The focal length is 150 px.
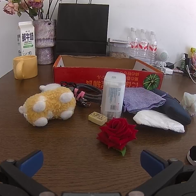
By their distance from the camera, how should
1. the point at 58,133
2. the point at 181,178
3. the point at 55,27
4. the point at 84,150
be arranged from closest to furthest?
the point at 181,178 < the point at 84,150 < the point at 58,133 < the point at 55,27

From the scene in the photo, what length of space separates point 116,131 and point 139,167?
64 mm

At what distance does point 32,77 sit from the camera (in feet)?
1.740

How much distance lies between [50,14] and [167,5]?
0.711 metres

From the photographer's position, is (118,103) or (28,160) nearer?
(28,160)

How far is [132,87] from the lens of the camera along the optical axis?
1.454 ft

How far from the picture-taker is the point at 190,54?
0.902 meters

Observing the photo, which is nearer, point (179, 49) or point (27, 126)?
point (27, 126)

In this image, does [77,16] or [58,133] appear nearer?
[58,133]

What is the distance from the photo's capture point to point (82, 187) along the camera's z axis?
15.9cm

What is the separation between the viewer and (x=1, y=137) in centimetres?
22.1

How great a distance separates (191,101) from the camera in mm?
328

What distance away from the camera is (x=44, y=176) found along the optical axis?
0.546ft

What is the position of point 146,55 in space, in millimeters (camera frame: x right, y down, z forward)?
(287, -253, 847)

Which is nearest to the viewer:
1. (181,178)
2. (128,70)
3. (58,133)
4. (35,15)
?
(181,178)

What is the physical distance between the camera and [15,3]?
0.515 m

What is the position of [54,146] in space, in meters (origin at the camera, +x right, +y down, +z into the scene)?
(-0.068, 0.074, 0.221)

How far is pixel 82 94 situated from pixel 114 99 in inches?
3.35

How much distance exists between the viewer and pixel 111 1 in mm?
747

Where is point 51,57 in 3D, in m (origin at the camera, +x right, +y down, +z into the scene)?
(-0.238, -0.217, 0.755)

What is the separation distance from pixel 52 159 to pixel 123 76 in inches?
8.11

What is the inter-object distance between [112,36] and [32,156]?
845mm

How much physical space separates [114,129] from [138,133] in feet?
0.237
